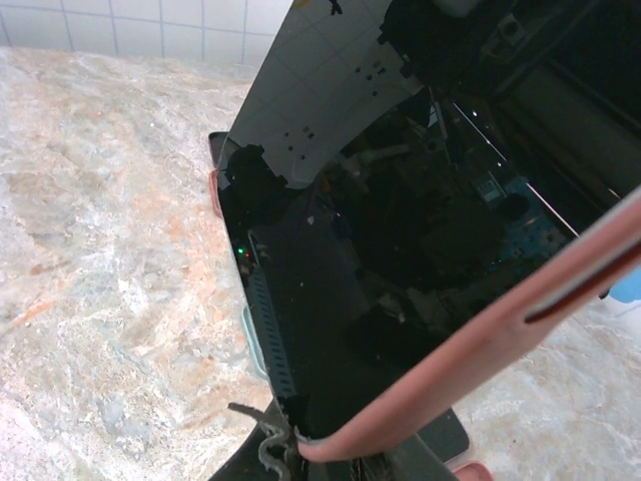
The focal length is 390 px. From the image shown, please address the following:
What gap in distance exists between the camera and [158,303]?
1.135 feet

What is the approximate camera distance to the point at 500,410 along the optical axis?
0.358 metres

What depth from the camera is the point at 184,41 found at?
2.163ft

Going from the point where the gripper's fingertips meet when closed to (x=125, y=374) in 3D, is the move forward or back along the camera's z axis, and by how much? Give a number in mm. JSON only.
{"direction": "forward", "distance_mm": 206}

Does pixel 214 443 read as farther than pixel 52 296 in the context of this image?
No

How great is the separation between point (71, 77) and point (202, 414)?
48.9 centimetres

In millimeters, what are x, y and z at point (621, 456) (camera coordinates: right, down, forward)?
(274, 198, 358)

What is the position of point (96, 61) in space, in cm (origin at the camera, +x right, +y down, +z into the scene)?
(-33.1, -26.1, 56.4)

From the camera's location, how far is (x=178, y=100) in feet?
1.796

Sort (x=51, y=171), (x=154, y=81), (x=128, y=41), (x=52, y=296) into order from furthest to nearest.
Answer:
(x=128, y=41), (x=154, y=81), (x=51, y=171), (x=52, y=296)

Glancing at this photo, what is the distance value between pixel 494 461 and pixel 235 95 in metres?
0.557

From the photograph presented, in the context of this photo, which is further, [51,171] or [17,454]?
[51,171]

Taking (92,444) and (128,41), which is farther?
(128,41)

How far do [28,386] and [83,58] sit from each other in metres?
0.481

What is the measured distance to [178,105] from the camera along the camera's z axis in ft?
1.773

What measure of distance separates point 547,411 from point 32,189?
551 mm

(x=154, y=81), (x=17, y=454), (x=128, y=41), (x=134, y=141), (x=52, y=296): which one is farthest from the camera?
(x=128, y=41)

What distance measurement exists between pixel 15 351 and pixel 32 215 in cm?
14.1

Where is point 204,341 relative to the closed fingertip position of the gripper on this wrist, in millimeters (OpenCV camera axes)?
(-104, 51, 239)

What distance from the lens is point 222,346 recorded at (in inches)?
13.20

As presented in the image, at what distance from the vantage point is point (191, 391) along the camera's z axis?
305 millimetres

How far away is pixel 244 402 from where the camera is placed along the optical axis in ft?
1.015

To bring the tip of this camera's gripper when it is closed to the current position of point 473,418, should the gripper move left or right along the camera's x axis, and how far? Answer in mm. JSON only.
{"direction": "right", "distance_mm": 131}

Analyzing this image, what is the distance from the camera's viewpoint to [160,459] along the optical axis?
27.1 cm

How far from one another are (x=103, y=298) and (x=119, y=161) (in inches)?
7.18

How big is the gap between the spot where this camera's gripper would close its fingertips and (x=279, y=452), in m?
0.038

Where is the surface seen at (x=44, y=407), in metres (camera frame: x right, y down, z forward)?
(-0.198, 0.118, 0.274)
